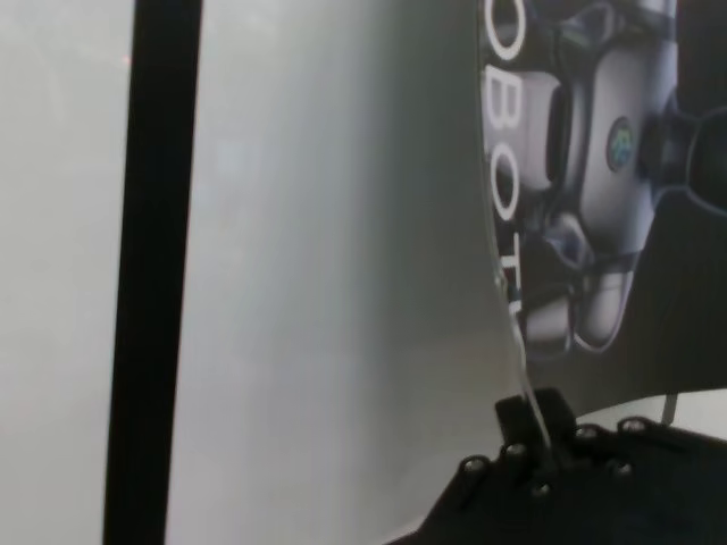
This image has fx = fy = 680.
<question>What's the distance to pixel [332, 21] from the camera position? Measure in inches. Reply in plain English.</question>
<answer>The camera sees pixel [332, 21] at a depth of 7.3 inches.</answer>
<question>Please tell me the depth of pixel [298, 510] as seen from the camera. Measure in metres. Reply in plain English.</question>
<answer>Seen from the camera, pixel [298, 510] lies at a depth of 0.210 metres.</answer>
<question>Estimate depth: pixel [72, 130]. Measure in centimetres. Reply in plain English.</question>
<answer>The distance between the lens and pixel [72, 130] is 14.7 centimetres.</answer>
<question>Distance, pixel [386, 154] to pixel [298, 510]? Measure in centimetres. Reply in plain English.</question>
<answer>Pixel [386, 154] and pixel [298, 510] sit about 11.2 centimetres from each other.</answer>
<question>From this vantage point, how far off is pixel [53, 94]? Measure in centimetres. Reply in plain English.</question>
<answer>The camera sees pixel [53, 94] at a depth of 14.4 centimetres.</answer>
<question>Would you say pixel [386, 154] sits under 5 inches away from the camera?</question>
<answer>no</answer>
